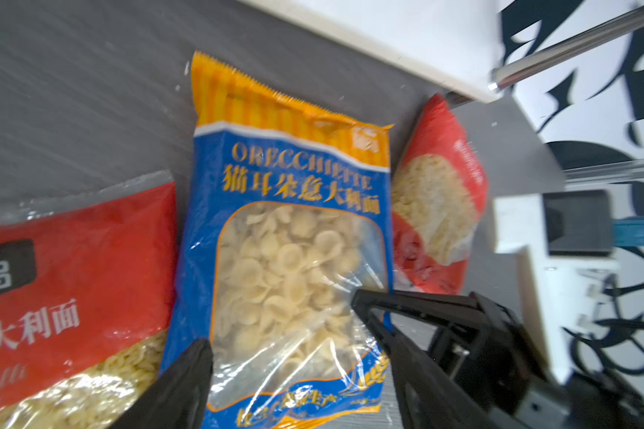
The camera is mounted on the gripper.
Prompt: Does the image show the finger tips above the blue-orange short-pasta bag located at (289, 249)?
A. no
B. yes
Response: A. no

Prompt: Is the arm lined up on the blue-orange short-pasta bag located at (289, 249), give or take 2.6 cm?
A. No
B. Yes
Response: B. Yes

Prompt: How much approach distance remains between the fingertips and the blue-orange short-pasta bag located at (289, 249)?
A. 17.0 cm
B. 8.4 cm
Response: B. 8.4 cm

